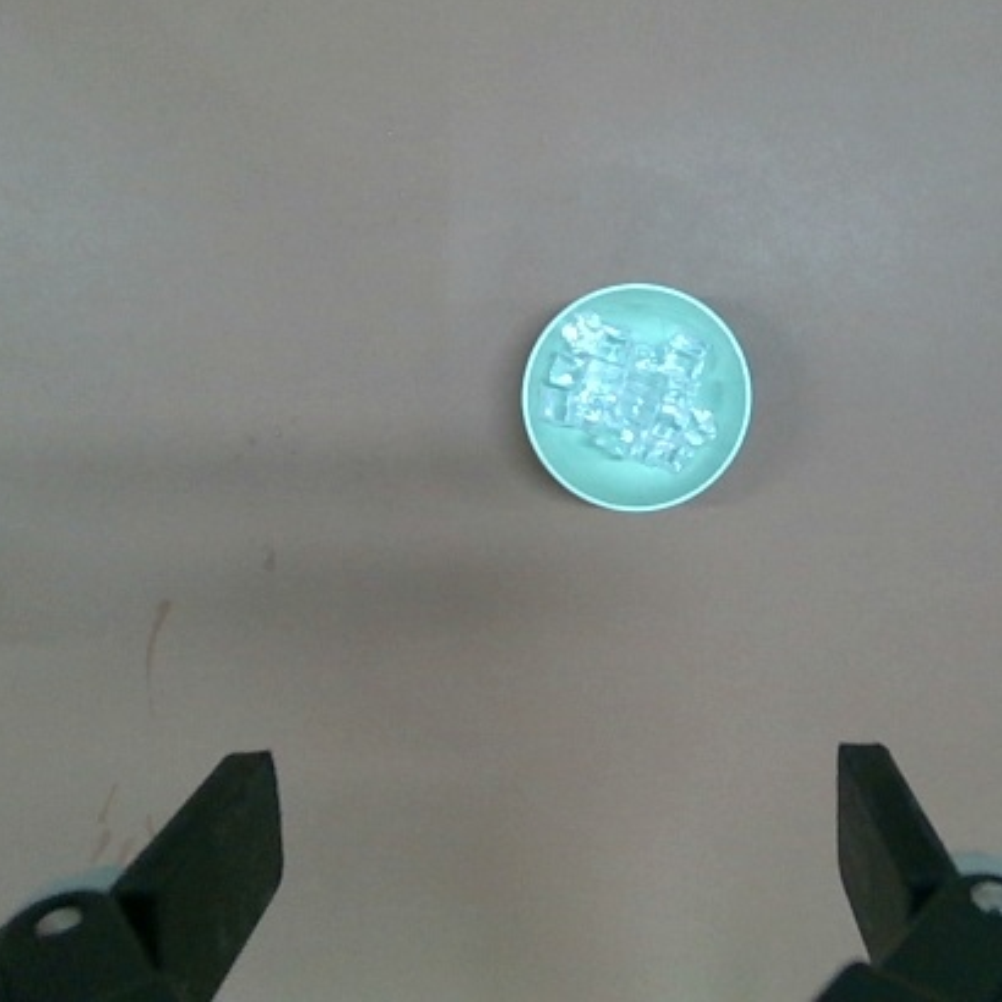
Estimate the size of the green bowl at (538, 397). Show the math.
True span ≈ 13.8 cm
Edge pixels: (524, 398), (753, 398)
Span in pixels = 753 - 524 = 229 px
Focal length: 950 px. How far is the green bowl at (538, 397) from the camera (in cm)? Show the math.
Distance = focal length · true span / span in pixels = 950 · 13.8 / 229 = 57.2 cm
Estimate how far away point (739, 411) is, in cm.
57.2
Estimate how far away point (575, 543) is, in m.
0.620
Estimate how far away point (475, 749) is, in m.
0.635
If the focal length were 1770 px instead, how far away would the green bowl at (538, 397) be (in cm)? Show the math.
Distance = focal length · true span / span in pixels = 1770 · 13.8 / 229 = 106.7 cm
